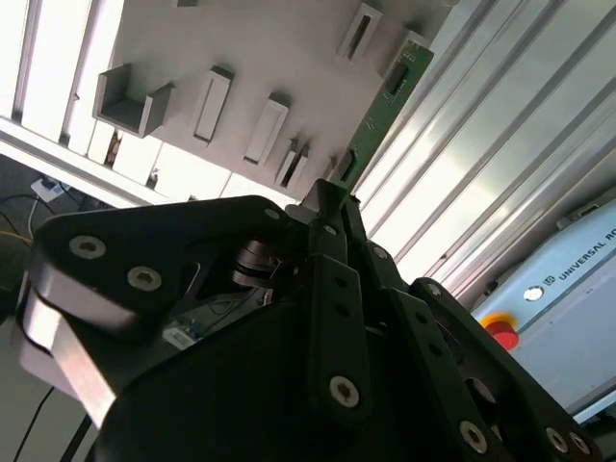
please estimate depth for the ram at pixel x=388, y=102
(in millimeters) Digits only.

155

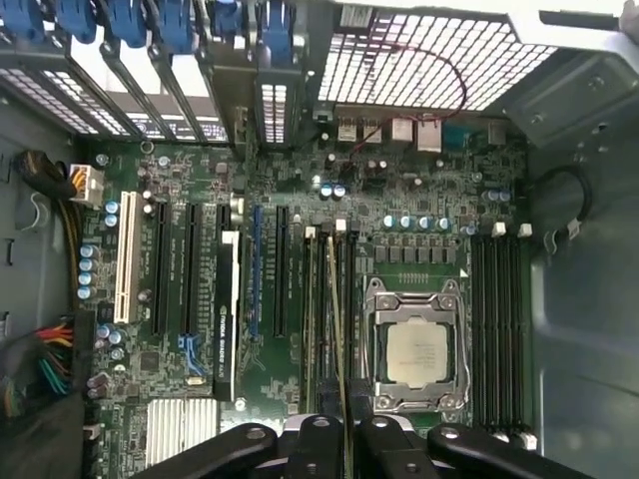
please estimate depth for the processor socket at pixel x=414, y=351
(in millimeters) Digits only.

274

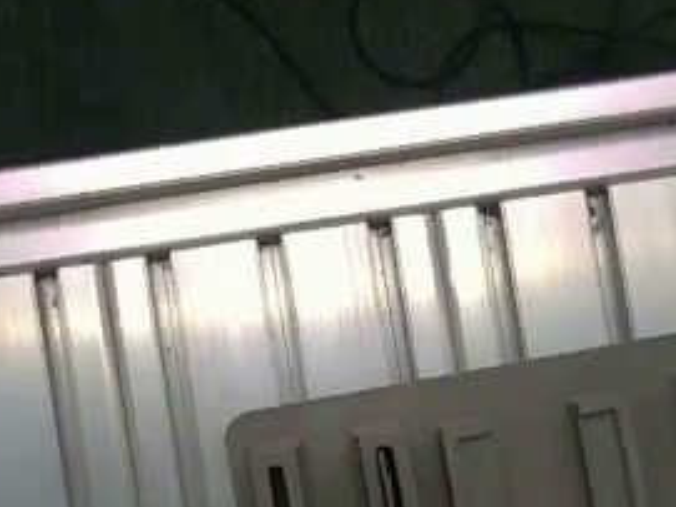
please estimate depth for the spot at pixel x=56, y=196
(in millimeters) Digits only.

356

